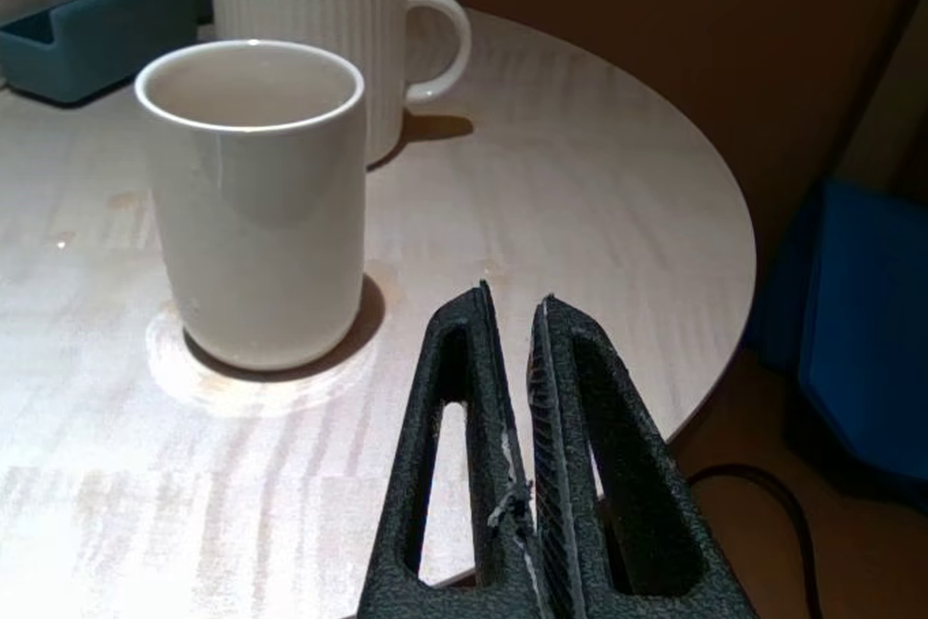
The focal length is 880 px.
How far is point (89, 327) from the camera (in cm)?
34.8
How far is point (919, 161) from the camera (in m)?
0.782
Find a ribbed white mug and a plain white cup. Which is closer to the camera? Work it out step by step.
Ribbed white mug: pixel (322, 12), depth ≈ 38.6 cm
Plain white cup: pixel (258, 201), depth ≈ 26.6 cm
Depths: 26.6 < 38.6
Closer: plain white cup
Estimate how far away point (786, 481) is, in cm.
71.5
